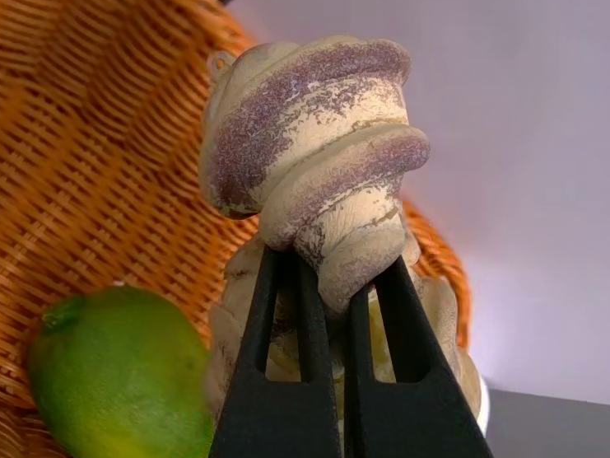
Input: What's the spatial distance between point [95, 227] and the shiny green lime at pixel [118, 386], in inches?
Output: 3.5 inches
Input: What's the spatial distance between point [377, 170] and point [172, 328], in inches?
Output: 4.6 inches
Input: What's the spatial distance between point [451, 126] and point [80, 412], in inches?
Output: 7.0 inches
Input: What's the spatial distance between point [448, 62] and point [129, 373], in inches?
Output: 6.2 inches
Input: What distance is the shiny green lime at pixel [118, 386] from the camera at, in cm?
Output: 17.5 centimeters
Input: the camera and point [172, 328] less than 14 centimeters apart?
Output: no
